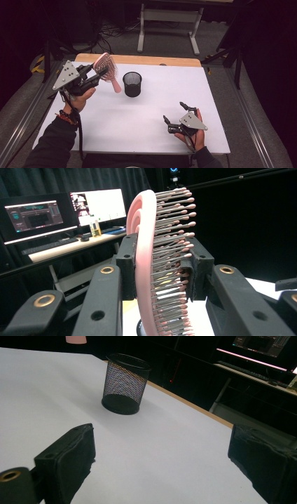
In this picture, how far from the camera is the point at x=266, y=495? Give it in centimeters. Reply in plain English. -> The point at x=266, y=495 sits 6.6 centimetres from the camera.
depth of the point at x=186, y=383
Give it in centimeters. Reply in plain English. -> The scene depth at the point at x=186, y=383 is 177.9 centimetres.
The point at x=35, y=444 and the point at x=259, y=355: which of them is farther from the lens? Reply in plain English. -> Seen from the camera, of the point at x=35, y=444 and the point at x=259, y=355 the further one is the point at x=259, y=355.
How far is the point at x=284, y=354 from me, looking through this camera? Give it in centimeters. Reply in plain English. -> The scene depth at the point at x=284, y=354 is 120.7 centimetres.
